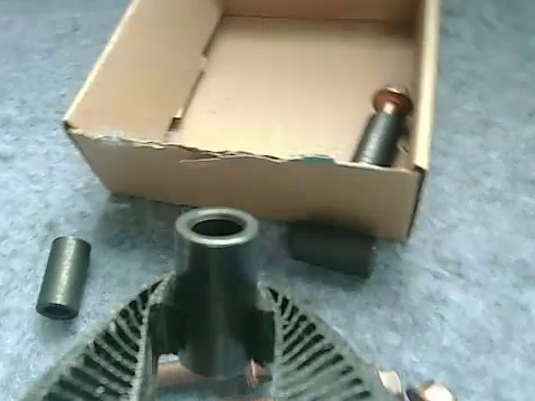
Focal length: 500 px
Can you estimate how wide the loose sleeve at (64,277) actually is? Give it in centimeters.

1.8 centimeters.

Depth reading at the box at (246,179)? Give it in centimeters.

21.7 centimeters.

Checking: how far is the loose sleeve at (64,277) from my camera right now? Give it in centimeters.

21.9 centimeters.

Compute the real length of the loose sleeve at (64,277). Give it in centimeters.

3.6 centimeters.

